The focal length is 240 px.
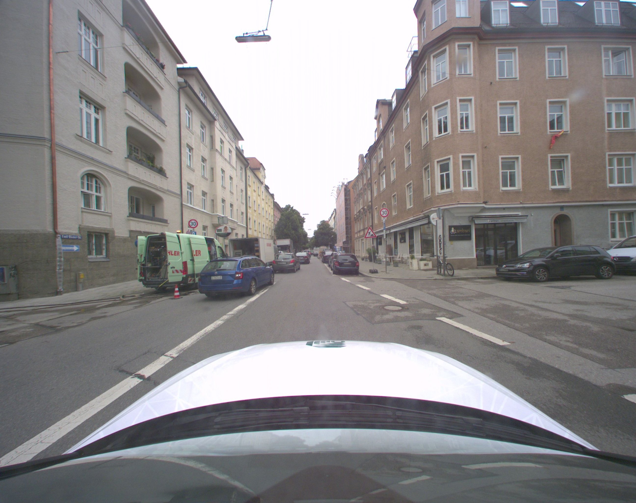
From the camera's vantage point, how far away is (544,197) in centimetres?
1455

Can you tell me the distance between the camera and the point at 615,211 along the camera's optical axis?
48.5 ft

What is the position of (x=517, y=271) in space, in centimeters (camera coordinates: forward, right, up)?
(985, 805, -87)

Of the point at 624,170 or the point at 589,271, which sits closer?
the point at 589,271

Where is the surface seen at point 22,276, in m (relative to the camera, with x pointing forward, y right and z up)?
(9.88, -12.48, -1.07)

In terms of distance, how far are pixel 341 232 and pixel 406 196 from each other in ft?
127

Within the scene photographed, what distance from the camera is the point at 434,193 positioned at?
15.0 meters

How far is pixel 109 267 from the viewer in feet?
43.0

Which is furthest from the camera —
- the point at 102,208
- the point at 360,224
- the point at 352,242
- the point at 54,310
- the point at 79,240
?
the point at 352,242

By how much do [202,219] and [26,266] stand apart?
1493 centimetres

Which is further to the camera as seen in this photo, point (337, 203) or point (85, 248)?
point (337, 203)

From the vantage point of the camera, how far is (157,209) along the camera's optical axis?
18.1 meters

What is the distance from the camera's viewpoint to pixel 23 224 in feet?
32.8

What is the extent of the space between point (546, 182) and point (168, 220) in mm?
26220

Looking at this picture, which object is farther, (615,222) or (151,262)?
(615,222)

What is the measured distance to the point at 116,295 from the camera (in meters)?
10.4

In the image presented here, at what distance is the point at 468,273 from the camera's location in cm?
1246

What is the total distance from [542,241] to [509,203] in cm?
315

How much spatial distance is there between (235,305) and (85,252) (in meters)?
10.5

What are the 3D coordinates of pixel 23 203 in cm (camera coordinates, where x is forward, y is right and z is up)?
(1002, -1260, 191)

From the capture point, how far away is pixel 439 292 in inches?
323

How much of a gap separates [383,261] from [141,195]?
66.2 ft

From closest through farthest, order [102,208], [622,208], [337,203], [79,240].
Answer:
[79,240]
[102,208]
[622,208]
[337,203]
